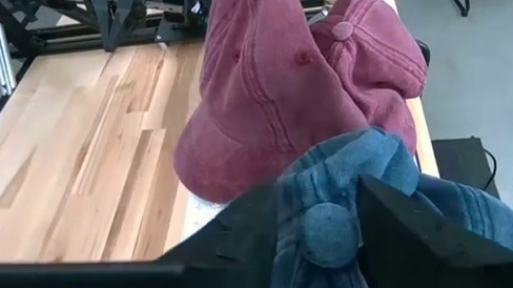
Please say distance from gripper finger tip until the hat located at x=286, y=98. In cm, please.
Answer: 11.4 cm
